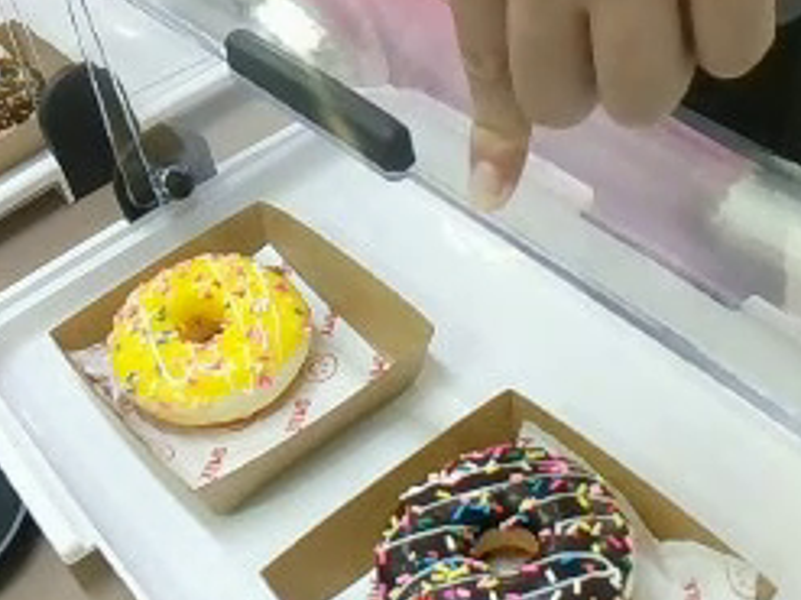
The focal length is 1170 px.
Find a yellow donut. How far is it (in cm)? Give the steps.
Position in the image: (212, 335)
Opposite edges: (111, 338), (309, 338)
Span in the image = 309 - 111 = 198 px
Physical span ≈ 9.2 cm
Distance from the camera = focal length · physical span / span in the image = 1170 · 9.2 / 198 = 54.4 cm
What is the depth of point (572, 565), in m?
0.394
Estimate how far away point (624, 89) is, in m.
0.251
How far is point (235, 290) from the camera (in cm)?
53.5
